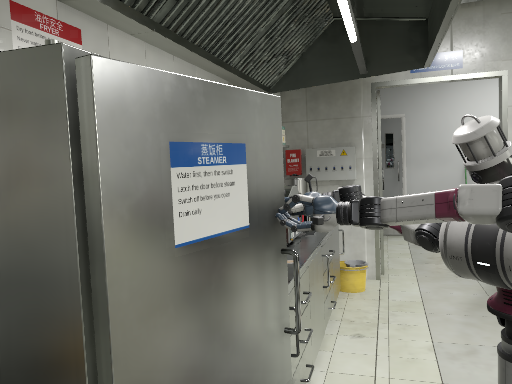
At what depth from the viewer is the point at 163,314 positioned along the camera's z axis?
783 mm

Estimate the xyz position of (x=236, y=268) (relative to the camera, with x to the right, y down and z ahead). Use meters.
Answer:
(-0.045, 0.175, 0.985)

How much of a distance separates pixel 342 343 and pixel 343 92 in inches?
106.65

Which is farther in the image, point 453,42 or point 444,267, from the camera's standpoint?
point 444,267

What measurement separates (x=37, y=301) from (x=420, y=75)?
14.811ft

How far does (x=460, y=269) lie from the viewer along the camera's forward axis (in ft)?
4.007

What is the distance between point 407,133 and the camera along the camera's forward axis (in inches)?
282.60

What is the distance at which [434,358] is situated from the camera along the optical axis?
9.409 feet

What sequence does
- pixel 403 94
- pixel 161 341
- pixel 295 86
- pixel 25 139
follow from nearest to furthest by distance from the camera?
pixel 25 139
pixel 161 341
pixel 295 86
pixel 403 94

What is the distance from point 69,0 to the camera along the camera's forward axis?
5.211ft

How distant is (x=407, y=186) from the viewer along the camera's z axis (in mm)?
7244

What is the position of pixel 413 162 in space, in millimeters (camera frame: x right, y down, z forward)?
(2628, -492, 7186)

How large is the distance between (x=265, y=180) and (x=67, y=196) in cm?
53.2

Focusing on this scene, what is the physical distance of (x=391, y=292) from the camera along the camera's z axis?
14.104 feet

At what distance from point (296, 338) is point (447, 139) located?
6.046 meters

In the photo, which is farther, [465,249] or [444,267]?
[444,267]

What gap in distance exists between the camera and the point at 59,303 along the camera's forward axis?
2.274ft

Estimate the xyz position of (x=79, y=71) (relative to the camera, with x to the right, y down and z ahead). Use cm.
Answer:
(-27.4, -18.7, 66.8)

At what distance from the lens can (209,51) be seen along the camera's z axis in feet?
8.691

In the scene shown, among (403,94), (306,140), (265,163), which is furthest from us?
(403,94)

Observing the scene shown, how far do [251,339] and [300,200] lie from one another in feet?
1.192

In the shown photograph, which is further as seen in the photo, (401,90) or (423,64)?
(401,90)

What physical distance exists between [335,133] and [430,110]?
309.3 cm
